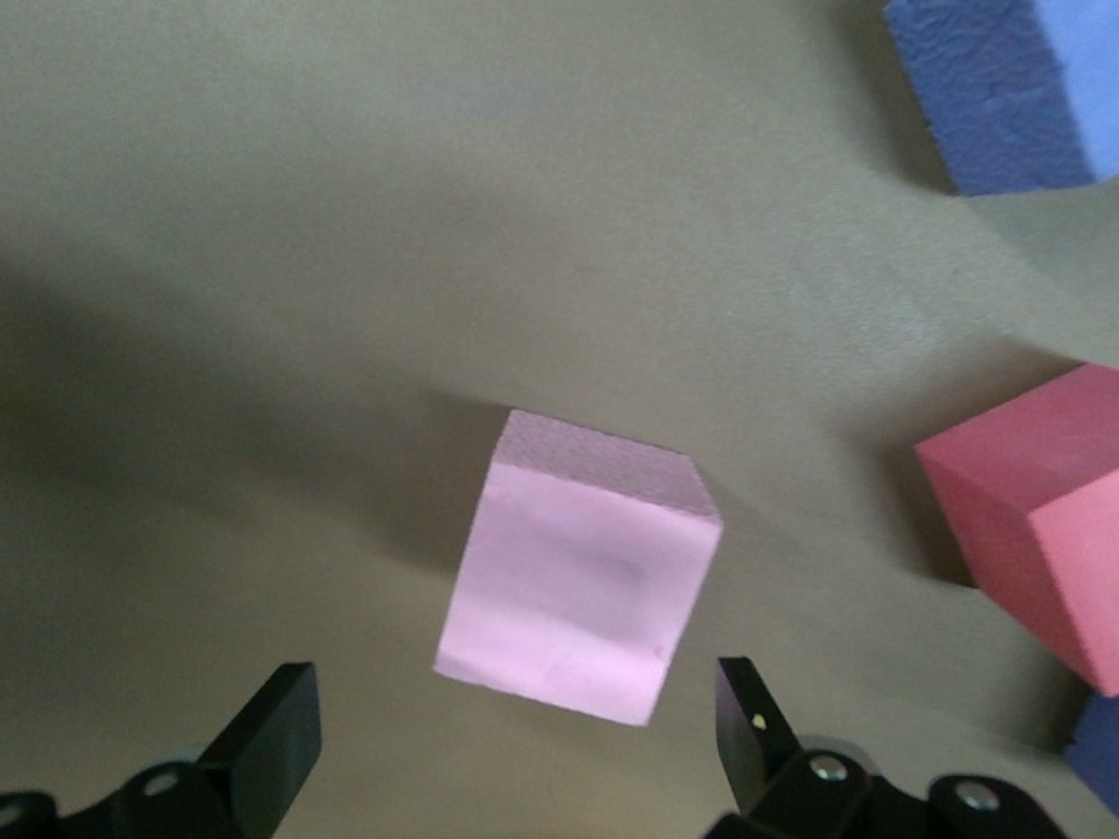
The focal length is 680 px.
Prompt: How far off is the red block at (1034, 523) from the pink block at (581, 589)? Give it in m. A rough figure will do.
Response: 0.11 meters

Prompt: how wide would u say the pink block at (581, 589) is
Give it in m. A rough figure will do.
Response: 0.06 meters

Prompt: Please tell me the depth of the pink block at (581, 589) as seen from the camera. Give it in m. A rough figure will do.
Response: 0.17 meters

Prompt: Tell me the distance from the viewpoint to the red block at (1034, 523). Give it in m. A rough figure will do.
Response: 0.17 meters

